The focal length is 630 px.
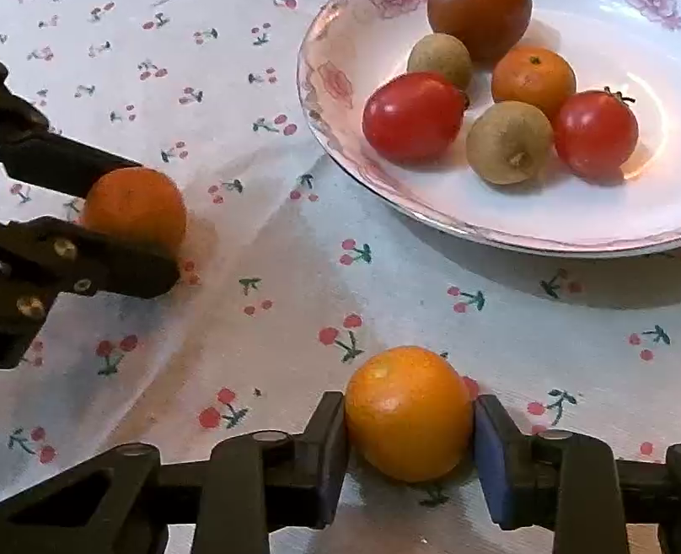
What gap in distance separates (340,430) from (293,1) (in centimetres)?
24.1

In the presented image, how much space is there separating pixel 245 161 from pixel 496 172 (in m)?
0.097

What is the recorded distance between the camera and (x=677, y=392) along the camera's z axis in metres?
0.164

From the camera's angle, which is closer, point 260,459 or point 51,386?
point 260,459

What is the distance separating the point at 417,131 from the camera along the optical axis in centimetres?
20.0

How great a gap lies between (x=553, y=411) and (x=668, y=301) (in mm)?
55

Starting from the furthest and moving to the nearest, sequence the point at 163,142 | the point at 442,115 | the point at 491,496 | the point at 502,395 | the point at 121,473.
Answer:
the point at 163,142, the point at 442,115, the point at 502,395, the point at 491,496, the point at 121,473

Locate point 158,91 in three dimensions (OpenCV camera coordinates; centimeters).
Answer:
(-8.4, -8.3, 26.7)

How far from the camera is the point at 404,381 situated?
13.2 cm

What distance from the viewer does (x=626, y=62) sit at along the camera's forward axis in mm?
234

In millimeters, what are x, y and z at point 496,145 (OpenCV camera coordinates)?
(50, -42, 192)

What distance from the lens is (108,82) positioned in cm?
27.6

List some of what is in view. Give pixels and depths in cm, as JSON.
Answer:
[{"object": "orange", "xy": [409, 412], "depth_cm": 13.0}]

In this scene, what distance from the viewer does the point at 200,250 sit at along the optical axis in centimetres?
21.5

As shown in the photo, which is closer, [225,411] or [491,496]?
[491,496]

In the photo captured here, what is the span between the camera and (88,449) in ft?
0.584

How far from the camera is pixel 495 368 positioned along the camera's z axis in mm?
178

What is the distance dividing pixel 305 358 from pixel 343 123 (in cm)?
8.1
